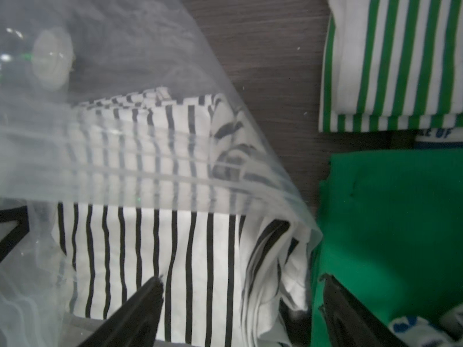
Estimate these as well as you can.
Q1. Suppose two copies of the plain green garment at x=427, y=217 slid sideways at the same speed in opposite directions. Which way, right or left, is the one that exits the photo last going?
A1. left

Q2. Splitting the image down the middle and listing items per half, on which half's list, right or left, does the green-striped garment at x=427, y=64 appear?
A2. right

